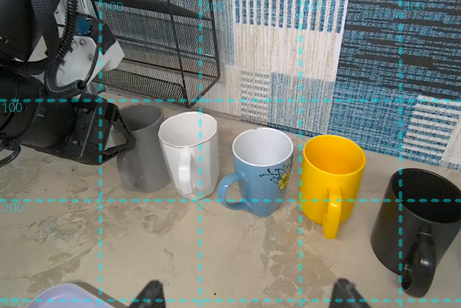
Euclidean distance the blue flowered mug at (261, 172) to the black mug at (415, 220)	18 cm.
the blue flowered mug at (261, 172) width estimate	8 cm.
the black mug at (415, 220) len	12 cm.
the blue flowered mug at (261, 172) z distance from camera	36 cm.
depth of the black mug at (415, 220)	30 cm.
